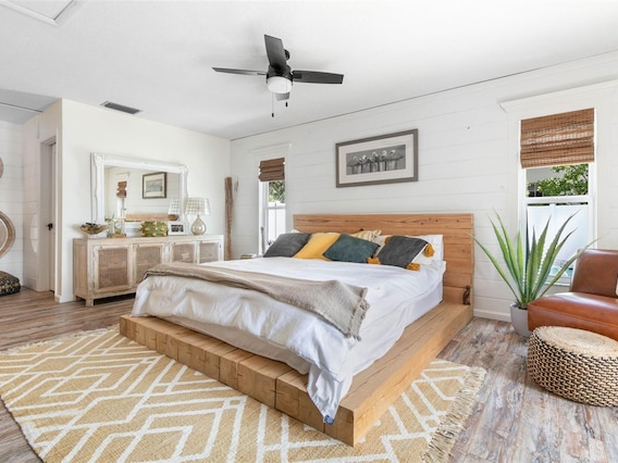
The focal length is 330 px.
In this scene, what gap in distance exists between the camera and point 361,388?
5.53ft

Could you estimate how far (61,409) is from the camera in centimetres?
185

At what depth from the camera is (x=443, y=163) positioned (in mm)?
3700

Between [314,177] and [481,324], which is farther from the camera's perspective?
[314,177]

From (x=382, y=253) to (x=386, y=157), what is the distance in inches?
56.1

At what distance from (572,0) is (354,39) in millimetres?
1524

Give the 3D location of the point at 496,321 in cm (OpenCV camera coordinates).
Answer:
(197, 94, 336)

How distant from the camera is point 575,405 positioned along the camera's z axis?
1.80m

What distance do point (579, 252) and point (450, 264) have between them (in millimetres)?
1138

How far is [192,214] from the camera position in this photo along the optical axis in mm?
5414

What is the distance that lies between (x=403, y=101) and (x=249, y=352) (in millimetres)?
3402

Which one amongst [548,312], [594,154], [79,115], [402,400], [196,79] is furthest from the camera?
[79,115]

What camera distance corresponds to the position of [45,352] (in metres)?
2.63

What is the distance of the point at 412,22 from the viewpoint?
2.45 meters

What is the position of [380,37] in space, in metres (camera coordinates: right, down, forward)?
(0.59, -1.59, 2.67)

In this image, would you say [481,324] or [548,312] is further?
[481,324]

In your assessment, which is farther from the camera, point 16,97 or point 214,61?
point 16,97

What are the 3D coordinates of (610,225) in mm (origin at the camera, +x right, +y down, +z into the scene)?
(2686, -54, 2802)

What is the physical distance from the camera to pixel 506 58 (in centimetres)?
293

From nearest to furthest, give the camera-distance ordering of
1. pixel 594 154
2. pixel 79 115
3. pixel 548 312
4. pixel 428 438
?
pixel 428 438
pixel 548 312
pixel 594 154
pixel 79 115

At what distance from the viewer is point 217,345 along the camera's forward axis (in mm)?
2269

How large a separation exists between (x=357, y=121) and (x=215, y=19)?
2342mm

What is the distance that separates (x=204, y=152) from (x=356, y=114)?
2.78m
